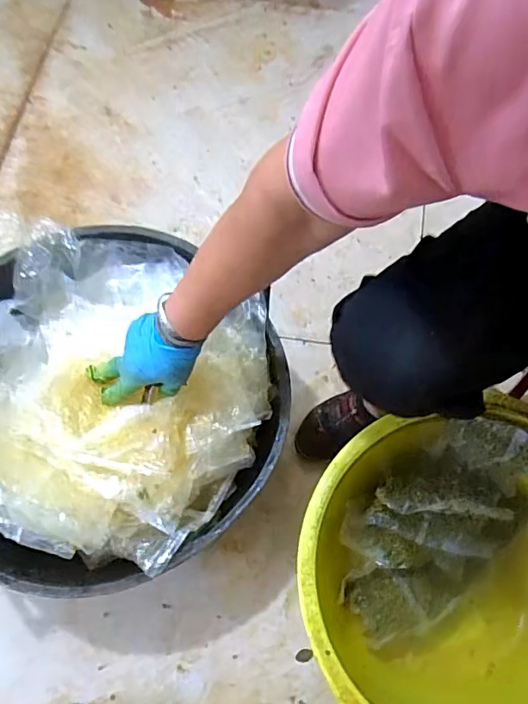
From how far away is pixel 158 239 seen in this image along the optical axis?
0.722 meters

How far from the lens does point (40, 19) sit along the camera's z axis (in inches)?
44.95

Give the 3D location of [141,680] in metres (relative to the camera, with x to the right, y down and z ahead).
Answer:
(-0.166, 0.454, 0.663)

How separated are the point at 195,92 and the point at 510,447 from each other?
2.992ft

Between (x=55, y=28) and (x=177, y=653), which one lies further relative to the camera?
(x=55, y=28)

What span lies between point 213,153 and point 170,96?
6.24 inches

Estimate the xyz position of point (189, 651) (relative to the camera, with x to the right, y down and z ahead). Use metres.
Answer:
(-0.102, 0.421, 0.671)

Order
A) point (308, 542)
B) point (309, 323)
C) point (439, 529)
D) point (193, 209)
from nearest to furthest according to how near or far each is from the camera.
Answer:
point (308, 542) → point (439, 529) → point (309, 323) → point (193, 209)

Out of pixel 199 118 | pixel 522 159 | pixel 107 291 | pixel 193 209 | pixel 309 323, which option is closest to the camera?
pixel 522 159

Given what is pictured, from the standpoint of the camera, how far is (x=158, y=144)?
101.9 centimetres

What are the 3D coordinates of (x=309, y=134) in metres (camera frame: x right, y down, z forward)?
(0.030, -0.132, 0.326)

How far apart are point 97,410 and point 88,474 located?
3.70 inches

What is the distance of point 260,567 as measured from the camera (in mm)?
722

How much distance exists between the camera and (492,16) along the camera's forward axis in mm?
204

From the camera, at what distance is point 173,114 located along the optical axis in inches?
41.60

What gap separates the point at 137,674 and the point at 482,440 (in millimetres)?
562

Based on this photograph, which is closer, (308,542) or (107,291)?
(308,542)

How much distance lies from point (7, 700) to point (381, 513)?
560 mm

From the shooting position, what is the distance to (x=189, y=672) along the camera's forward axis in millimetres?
662

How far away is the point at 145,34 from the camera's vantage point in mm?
1120

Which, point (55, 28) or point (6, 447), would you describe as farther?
point (55, 28)

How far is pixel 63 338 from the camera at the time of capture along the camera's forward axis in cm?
67.6

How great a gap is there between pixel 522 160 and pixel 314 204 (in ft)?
0.484
